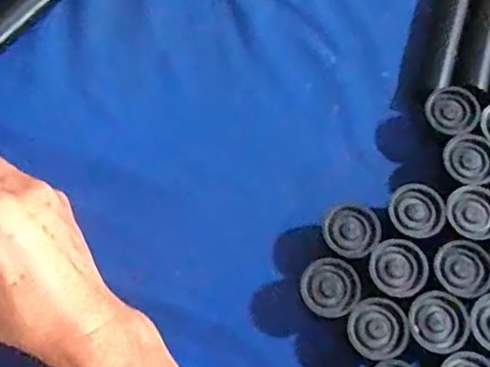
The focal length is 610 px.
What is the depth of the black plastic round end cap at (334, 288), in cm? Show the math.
Opposite edges: (330, 257), (330, 320)
True span ≈ 3.9 cm
Span in the image = 320 - 257 = 63 px
Depth = focal length · true span / span in the image = 610 · 3.9 / 63 = 37.8 cm
